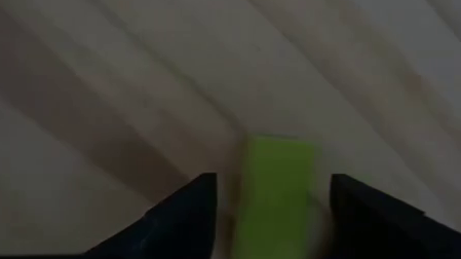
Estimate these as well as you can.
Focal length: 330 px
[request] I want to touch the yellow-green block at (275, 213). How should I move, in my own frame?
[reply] 0.1 cm right / 1.1 cm down / 0.2 cm forward
